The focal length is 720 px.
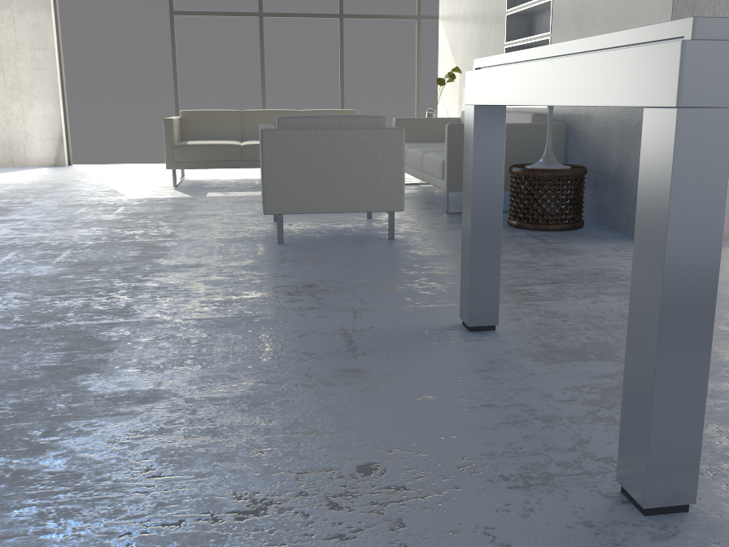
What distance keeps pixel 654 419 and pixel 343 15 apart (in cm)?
819

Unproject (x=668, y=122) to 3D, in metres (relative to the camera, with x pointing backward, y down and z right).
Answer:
(-1.14, -0.24, 0.49)

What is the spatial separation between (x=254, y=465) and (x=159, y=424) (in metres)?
0.32

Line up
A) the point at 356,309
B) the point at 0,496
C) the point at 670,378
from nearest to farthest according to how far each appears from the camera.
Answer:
the point at 670,378 → the point at 0,496 → the point at 356,309

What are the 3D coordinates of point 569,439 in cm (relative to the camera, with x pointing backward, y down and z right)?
(-159, 36, 45)

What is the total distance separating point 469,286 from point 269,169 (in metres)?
1.72

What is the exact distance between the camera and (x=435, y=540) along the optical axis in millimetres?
1228

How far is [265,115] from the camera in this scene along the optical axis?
691cm

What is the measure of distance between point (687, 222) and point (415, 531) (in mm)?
693

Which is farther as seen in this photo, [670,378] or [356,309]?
[356,309]

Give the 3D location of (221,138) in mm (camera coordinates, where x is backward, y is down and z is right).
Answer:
(-6901, -1288, -1365)

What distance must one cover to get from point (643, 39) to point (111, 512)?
4.16ft

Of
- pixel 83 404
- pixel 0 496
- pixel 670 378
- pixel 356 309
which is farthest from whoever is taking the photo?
pixel 356 309

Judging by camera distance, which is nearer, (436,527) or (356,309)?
(436,527)

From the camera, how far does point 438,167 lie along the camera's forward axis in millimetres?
4802

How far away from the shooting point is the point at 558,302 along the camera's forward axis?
8.74 feet

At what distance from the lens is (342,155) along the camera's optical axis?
373 centimetres

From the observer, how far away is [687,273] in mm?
1187

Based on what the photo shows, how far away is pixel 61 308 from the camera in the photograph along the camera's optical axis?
262 centimetres

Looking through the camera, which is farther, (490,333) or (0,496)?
(490,333)

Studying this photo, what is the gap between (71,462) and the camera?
1.51 meters

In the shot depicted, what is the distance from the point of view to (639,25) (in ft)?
12.4

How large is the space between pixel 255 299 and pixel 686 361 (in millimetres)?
1789
